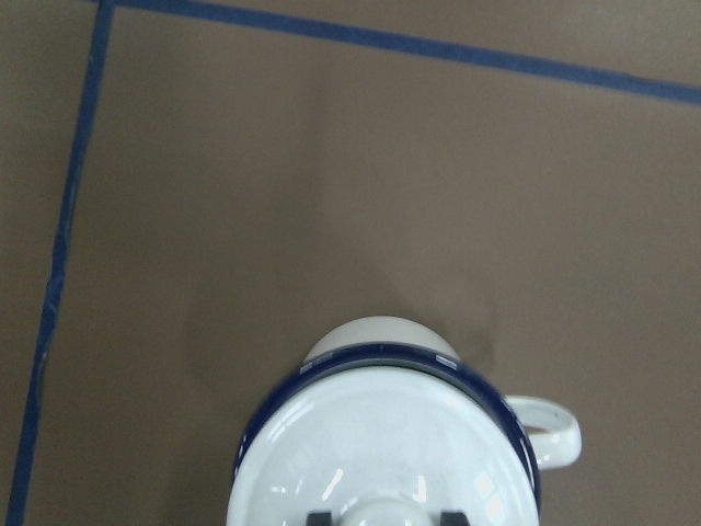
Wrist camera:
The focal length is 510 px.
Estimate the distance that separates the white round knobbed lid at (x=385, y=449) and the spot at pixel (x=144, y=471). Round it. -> 8 inches
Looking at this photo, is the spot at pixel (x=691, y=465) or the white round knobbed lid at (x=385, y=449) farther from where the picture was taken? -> the spot at pixel (x=691, y=465)
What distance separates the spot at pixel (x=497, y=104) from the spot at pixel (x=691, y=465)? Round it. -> 9 inches
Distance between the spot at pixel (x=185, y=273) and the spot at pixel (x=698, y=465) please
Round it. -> 12 inches
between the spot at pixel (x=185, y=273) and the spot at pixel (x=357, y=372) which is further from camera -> the spot at pixel (x=185, y=273)
